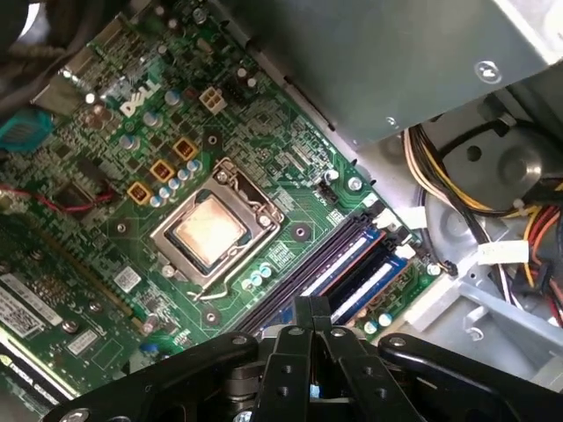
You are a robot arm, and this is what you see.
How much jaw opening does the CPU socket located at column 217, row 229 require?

0.067 m

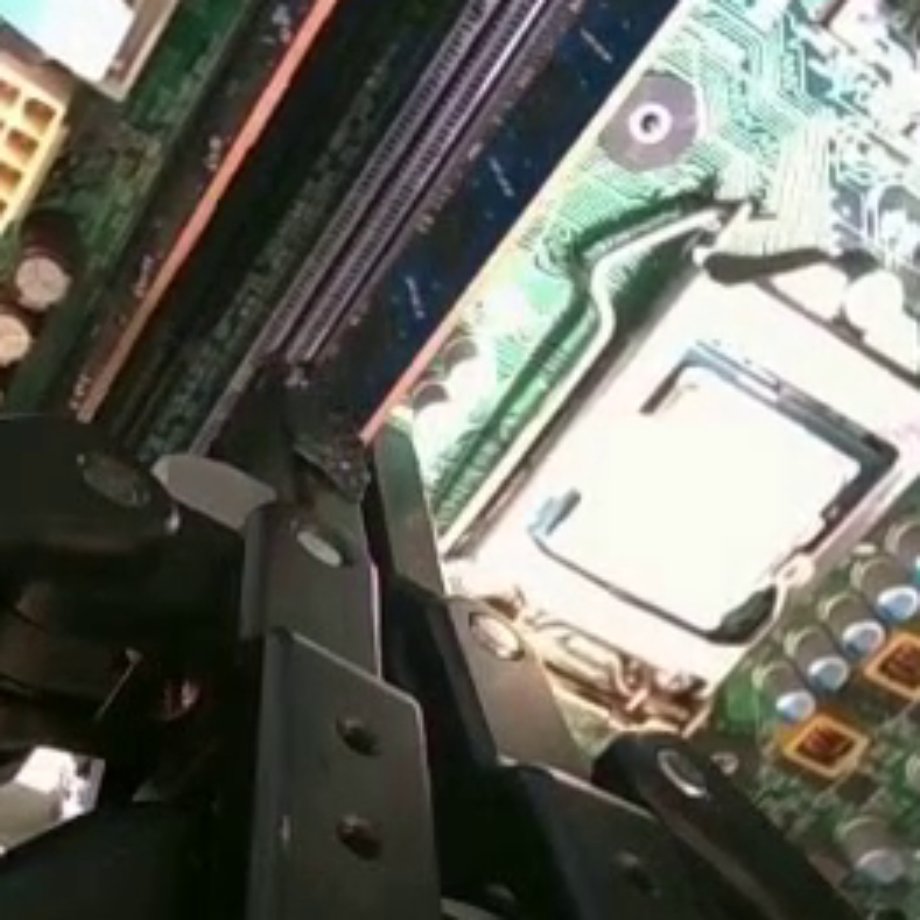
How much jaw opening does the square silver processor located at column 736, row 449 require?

0.055 m

